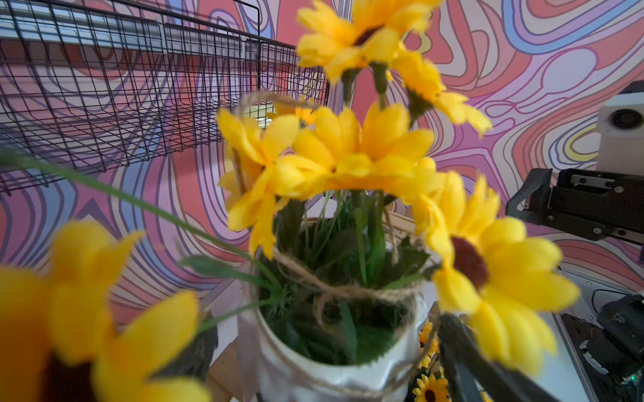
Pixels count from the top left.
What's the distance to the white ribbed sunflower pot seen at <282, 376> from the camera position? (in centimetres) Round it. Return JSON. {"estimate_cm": 8}
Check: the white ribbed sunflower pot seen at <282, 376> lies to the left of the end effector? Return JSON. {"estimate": true}
